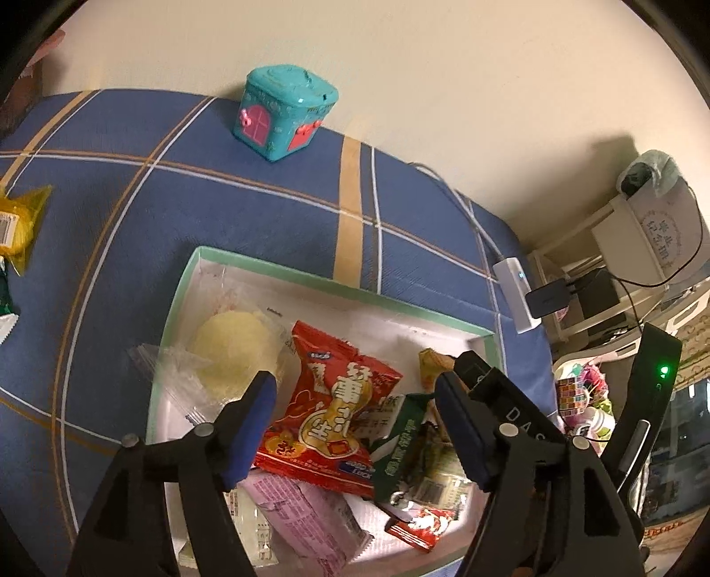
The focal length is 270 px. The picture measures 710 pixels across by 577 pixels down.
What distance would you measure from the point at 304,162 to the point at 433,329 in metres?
0.223

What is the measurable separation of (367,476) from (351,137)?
0.390 m

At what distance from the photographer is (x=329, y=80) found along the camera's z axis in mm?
254

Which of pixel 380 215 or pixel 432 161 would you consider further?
pixel 432 161

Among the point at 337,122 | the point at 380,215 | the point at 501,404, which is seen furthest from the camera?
the point at 337,122

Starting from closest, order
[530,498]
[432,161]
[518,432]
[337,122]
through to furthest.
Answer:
[530,498], [518,432], [337,122], [432,161]

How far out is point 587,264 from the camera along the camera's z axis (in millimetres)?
613

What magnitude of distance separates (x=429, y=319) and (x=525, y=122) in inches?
13.69

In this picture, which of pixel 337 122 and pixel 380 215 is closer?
pixel 380 215

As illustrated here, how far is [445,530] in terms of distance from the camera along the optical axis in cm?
18.5

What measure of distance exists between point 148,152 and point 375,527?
388 mm

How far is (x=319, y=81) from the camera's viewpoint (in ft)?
0.664

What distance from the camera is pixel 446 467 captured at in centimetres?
15.6

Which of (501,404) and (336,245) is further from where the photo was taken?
(336,245)

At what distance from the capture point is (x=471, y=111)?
285 mm

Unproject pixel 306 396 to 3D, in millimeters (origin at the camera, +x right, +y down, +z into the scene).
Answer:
(-24, 47, 134)

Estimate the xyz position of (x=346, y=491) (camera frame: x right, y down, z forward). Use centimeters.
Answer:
(-0.4, 10.3, 12.5)

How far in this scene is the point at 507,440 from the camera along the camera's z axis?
0.065 m

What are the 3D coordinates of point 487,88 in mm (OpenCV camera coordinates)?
(179, -291, 247)

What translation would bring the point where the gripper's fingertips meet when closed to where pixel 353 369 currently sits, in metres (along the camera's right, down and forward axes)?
(0.000, -0.001, 0.008)

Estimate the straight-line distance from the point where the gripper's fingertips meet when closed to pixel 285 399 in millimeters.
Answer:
45

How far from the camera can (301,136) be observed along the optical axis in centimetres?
24.2

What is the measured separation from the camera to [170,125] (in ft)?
0.648

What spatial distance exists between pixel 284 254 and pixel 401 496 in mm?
199

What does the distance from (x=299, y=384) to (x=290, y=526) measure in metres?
0.083

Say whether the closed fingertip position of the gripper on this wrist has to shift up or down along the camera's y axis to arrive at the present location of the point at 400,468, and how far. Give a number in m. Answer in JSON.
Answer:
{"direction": "down", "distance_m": 0.068}

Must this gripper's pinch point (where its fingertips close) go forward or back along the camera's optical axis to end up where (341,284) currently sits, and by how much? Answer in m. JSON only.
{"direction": "forward", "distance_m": 0.066}
